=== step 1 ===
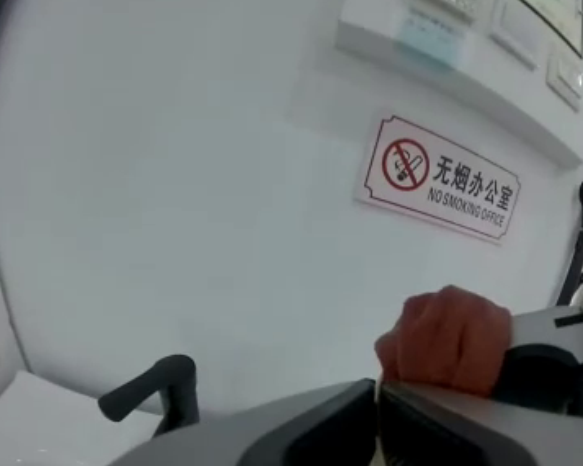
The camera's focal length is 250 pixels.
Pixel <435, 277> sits 309 mm from the camera.
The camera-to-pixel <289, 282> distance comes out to 318 mm.
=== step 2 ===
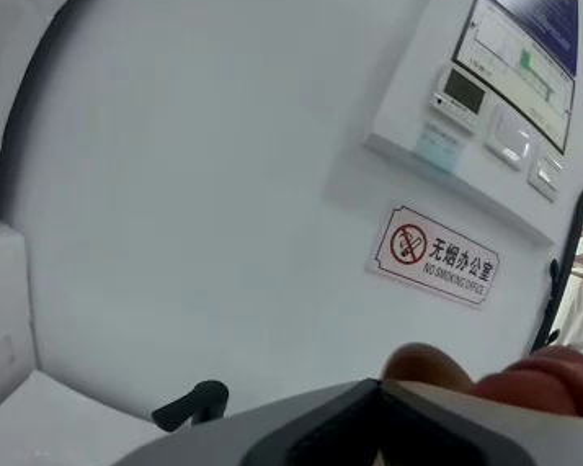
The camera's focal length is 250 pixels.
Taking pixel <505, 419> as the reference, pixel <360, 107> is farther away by 309 mm.
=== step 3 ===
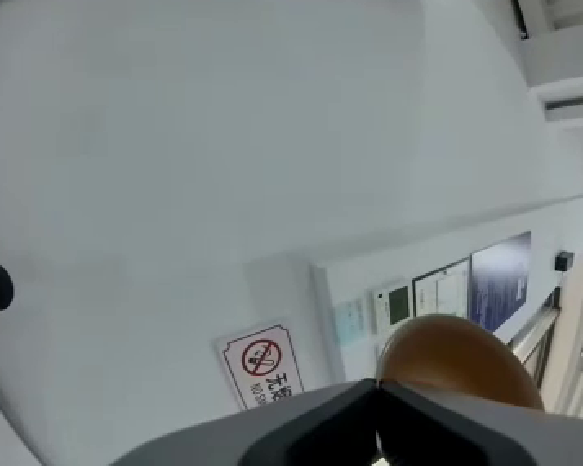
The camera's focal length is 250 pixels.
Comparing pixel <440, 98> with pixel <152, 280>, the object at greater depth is pixel <440, 98>.
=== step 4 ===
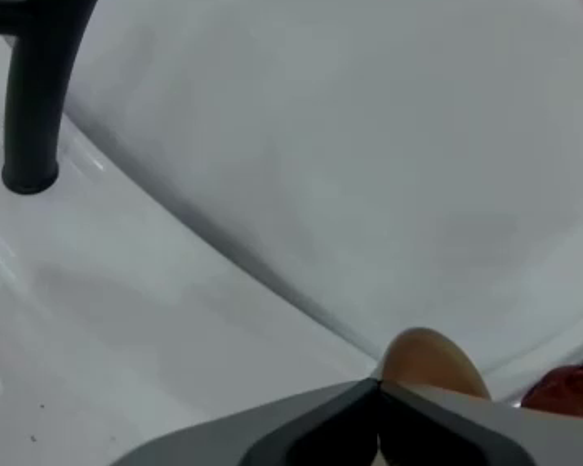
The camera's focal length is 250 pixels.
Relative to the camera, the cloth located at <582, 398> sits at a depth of 69 mm.
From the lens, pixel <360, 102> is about 159 mm away.
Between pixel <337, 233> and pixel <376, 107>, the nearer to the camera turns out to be pixel <376, 107>.
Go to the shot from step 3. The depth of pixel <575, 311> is 1590 mm.
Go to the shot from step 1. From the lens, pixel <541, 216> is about 278 mm away.
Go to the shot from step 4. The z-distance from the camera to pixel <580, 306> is 152 mm.
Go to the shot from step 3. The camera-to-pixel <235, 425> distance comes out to 69 mm.
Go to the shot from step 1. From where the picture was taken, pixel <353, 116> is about 280 mm away.
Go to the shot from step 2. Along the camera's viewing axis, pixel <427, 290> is 362 mm out.
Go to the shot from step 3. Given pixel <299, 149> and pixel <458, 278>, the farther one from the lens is pixel <458, 278>.
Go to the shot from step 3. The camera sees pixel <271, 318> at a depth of 387 mm.
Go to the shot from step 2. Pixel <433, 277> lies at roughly 360 mm from the camera.
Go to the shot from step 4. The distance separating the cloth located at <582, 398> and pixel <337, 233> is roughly 239 mm.
